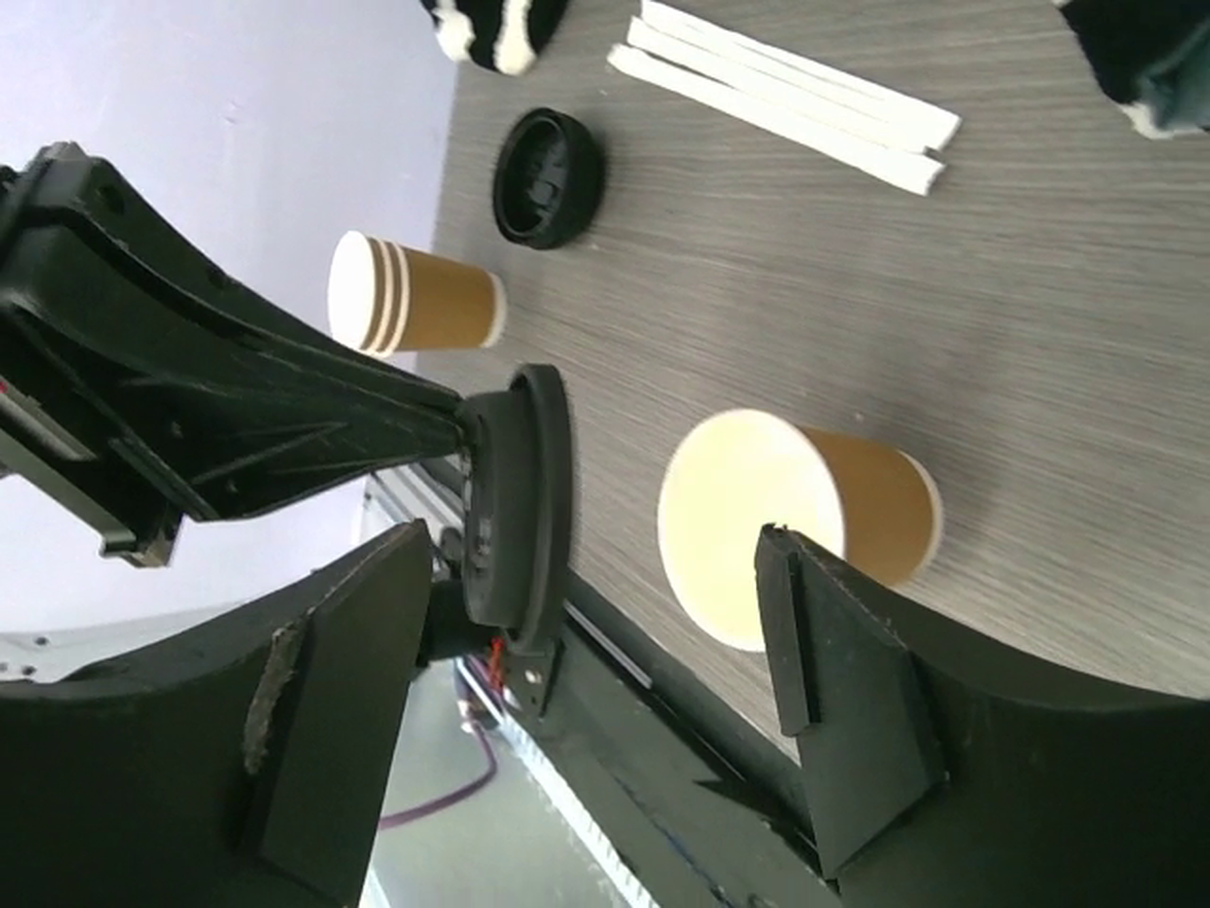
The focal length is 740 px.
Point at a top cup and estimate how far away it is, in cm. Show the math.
Location: (397, 297)
Edge pixels: (329, 283), (501, 333)
Span in the image = √((501 − 329)² + (333 − 283)²) = 179 px
Physical span ≈ 13.6 cm
Distance = focal length × physical span ÷ span in the image = 740 × 13.6 ÷ 179 = 56.2 cm
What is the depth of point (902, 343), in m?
0.319
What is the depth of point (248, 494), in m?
0.235
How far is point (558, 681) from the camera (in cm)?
53.1
